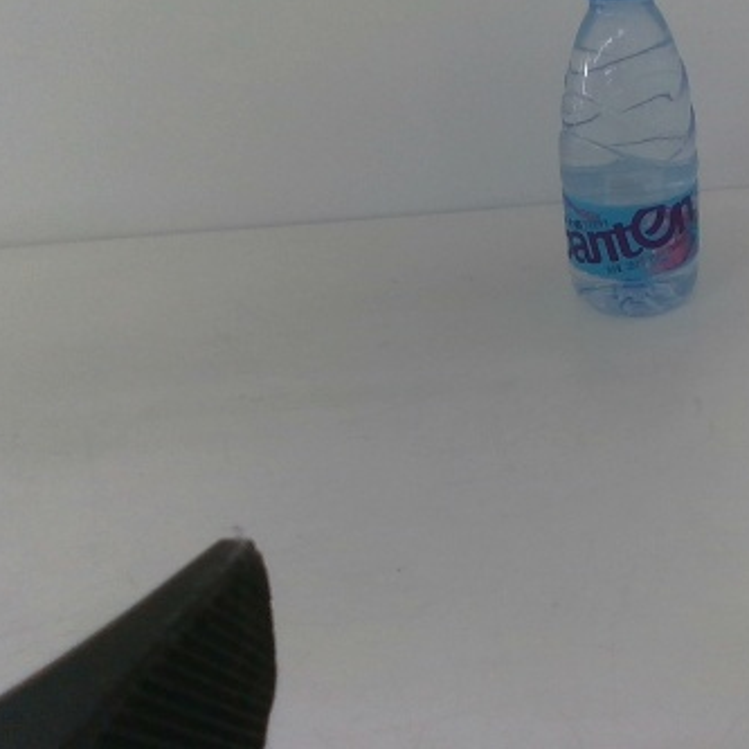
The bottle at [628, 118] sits 0.355 metres from the gripper's fingertips.
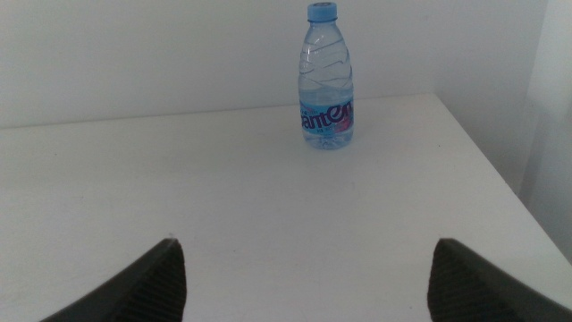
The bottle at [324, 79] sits 0.355 metres from the gripper's fingertips.
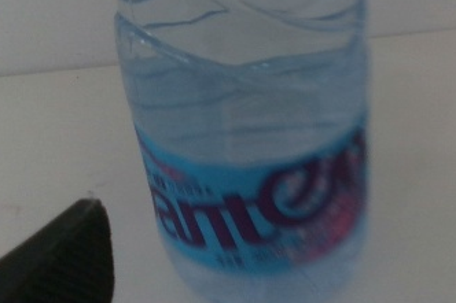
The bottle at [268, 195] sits 0.029 metres from the gripper's fingertips.
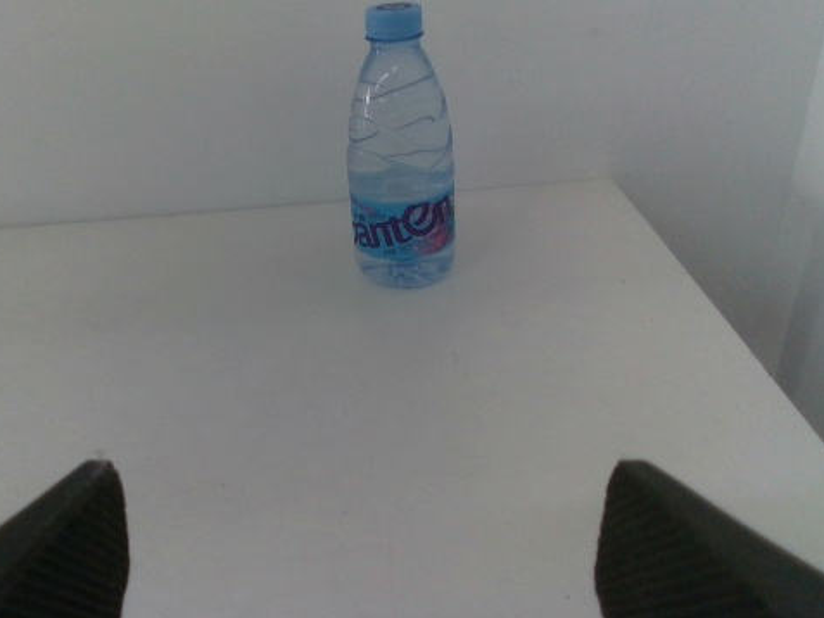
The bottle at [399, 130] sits 0.353 metres from the gripper's fingertips.
